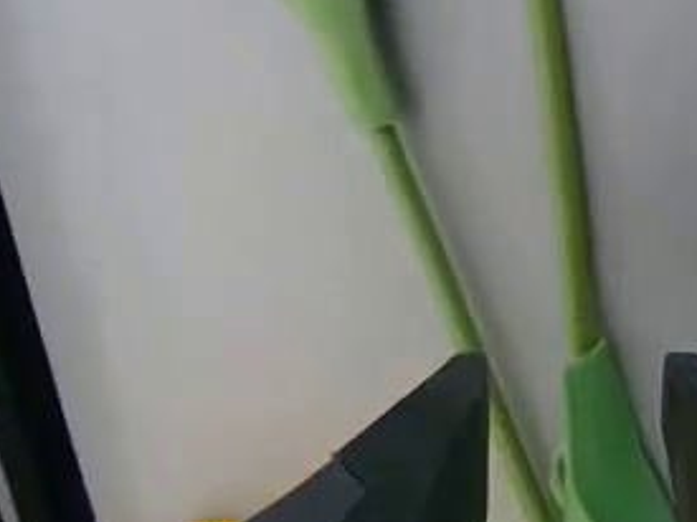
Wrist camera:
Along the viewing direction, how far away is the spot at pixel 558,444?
approximately 0.140 m
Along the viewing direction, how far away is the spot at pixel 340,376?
approximately 0.167 m
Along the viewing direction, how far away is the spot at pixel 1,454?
approximately 0.216 m
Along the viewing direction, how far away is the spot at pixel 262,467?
approximately 0.190 m
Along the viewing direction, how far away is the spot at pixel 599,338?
approximately 0.129 m
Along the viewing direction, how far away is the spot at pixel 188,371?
approximately 0.194 m
